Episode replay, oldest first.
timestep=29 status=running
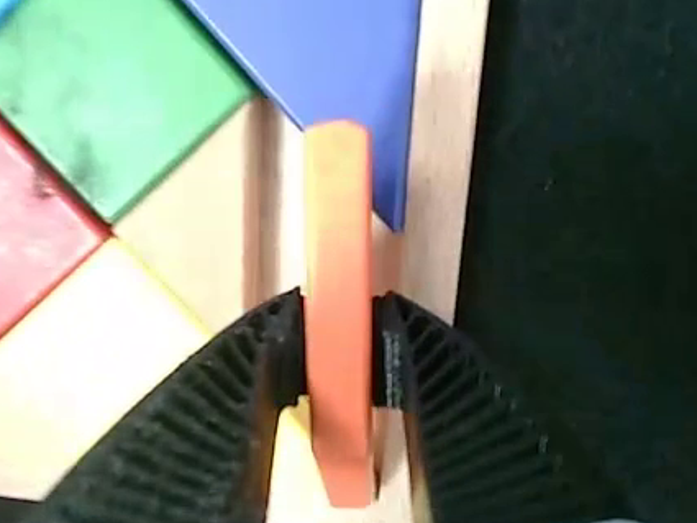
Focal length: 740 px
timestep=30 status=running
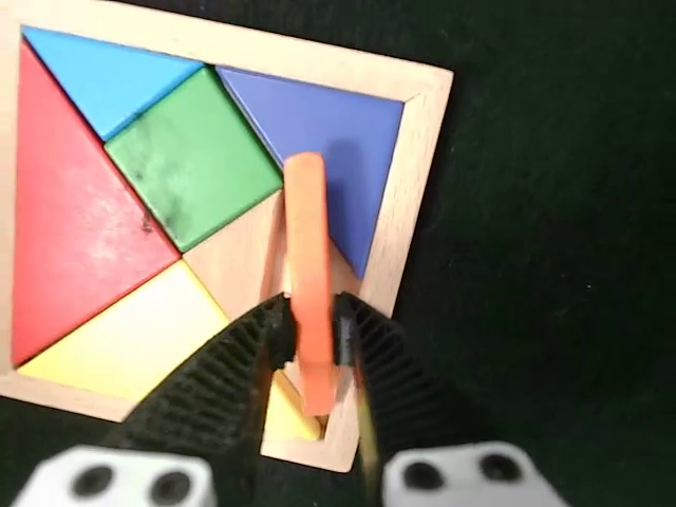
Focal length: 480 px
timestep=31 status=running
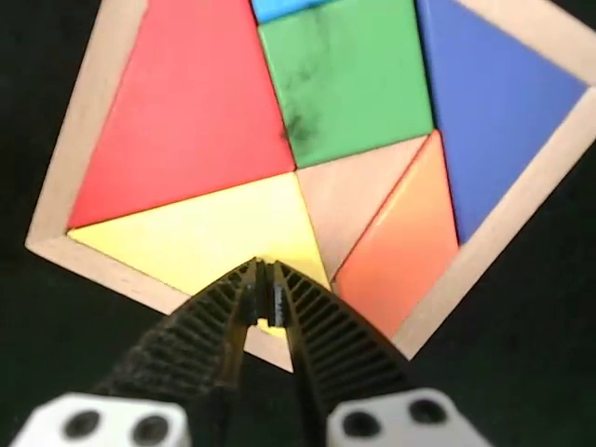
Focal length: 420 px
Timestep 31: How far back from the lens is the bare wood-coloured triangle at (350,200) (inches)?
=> 4.8
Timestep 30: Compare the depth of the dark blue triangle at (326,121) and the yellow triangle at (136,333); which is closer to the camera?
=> dark blue triangle
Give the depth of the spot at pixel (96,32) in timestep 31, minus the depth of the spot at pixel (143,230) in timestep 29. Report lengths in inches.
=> -1.1
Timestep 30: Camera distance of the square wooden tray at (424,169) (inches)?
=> 5.1
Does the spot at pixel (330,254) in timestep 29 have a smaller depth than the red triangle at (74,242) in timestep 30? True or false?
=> True.
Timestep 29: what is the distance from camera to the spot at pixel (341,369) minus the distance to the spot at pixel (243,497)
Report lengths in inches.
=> 1.1
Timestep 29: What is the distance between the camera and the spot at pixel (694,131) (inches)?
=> 4.8
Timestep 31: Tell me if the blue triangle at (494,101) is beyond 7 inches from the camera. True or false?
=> False.
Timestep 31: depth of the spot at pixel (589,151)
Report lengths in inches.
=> 4.6
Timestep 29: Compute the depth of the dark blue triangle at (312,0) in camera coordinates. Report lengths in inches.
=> 4.7
